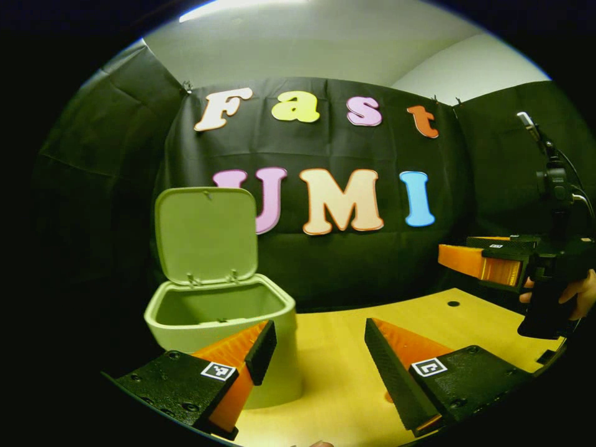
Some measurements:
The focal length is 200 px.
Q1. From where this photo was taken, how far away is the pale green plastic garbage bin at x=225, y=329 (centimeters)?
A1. 18.4

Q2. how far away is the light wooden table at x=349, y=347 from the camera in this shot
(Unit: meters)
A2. 0.380

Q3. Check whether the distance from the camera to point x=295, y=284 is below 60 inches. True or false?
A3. true

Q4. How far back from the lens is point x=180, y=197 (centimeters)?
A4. 30.4

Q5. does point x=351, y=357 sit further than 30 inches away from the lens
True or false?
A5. false

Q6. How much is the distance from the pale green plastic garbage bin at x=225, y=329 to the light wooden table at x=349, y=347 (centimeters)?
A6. 35.5

